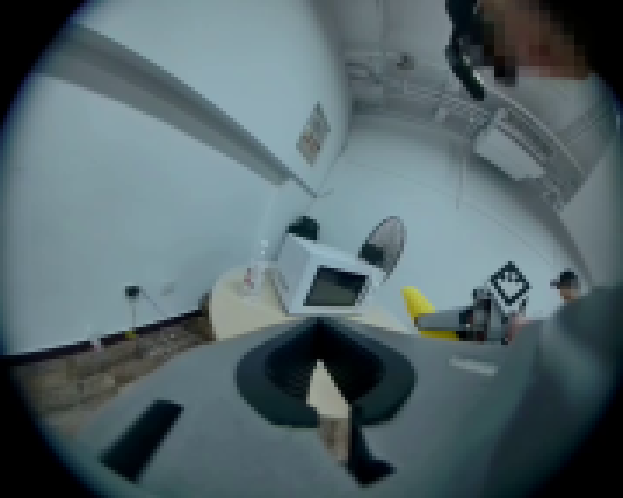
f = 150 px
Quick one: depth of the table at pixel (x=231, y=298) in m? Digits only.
0.5
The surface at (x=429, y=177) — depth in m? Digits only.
1.5
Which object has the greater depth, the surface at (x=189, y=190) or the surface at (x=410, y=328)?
surface at (x=410, y=328)
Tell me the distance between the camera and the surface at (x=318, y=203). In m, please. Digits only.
2.0
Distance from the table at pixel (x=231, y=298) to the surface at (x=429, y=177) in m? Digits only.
2.4
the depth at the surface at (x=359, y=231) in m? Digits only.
1.8
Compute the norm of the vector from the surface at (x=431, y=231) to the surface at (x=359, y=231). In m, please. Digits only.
0.9
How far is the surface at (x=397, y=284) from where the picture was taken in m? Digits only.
1.7
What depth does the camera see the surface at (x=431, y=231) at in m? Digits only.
1.5
